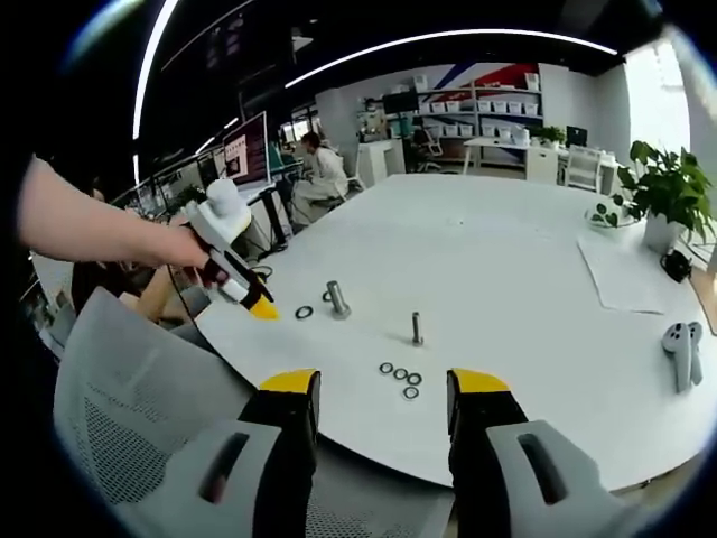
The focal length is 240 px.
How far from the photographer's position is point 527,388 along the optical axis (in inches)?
8.72

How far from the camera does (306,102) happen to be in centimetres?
499.4

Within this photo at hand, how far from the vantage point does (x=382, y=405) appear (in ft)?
0.838

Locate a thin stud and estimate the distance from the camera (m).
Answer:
(417, 328), 0.306 m

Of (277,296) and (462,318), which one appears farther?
(277,296)

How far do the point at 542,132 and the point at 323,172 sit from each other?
3085 mm

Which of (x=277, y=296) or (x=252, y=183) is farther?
(x=252, y=183)

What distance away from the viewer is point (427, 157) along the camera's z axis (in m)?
4.538

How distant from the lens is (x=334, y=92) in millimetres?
4824

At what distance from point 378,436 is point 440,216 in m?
0.603

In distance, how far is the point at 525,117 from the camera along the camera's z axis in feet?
11.989

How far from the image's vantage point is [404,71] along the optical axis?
4.527 m

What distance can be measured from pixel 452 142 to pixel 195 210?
578.7cm

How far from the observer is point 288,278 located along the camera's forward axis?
53.8 centimetres

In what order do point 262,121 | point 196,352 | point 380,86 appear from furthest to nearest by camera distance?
1. point 380,86
2. point 262,121
3. point 196,352

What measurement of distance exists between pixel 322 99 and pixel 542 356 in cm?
668.0

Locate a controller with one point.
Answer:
[680, 353]

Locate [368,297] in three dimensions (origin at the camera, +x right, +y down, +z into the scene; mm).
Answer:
(-5, 55, 432)

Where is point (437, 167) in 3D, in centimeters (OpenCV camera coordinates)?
(144.7, -217.0, 467.8)
